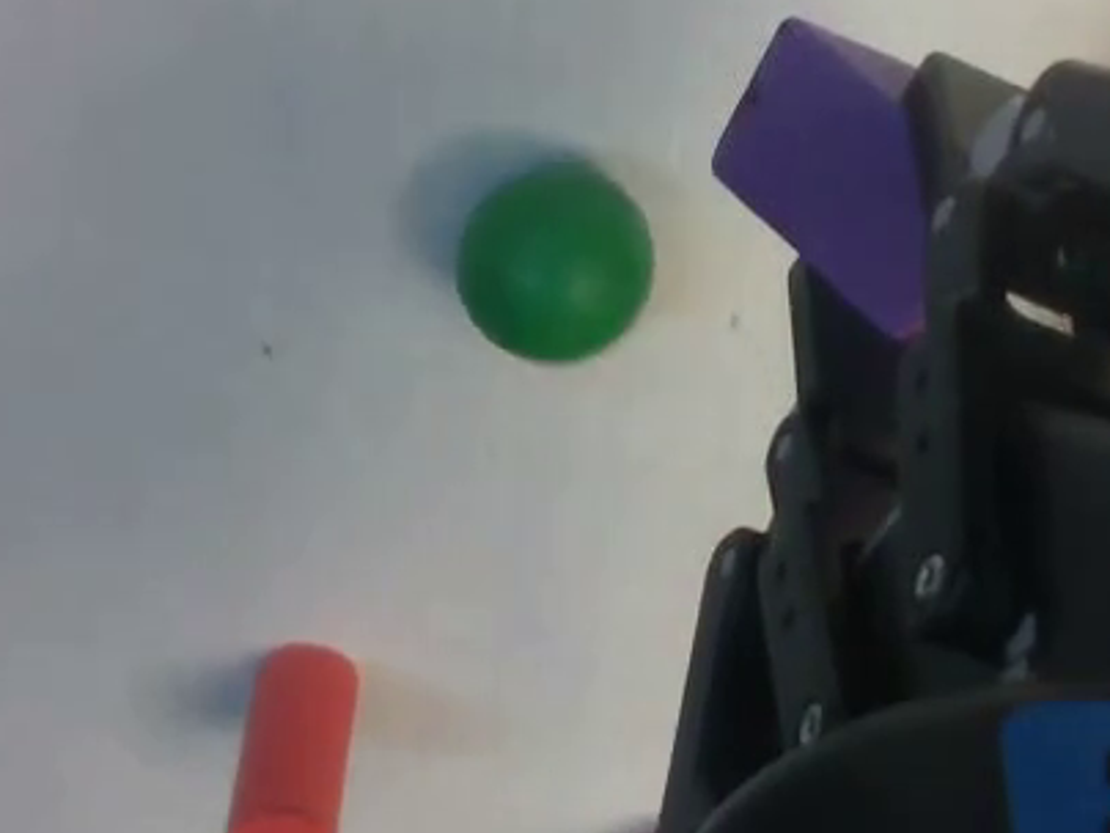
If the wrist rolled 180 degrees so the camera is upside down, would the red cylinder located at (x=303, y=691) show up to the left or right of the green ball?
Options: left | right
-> right
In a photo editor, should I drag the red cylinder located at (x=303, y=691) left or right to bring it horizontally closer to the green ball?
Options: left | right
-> right
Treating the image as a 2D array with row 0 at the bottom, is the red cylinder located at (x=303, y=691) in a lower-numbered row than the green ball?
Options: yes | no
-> yes
